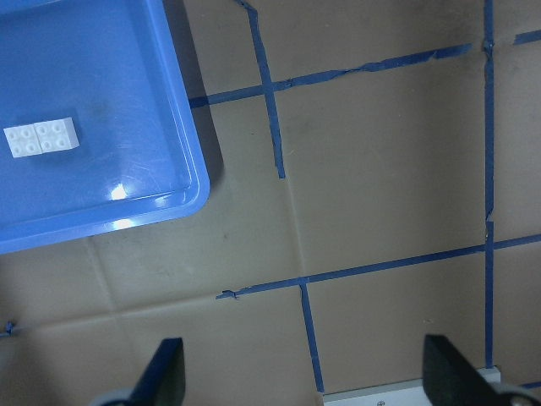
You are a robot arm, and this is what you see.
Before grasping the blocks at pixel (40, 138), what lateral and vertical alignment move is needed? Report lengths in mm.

Left: 257 mm / up: 97 mm.

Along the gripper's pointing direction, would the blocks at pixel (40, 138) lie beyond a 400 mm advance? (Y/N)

N.

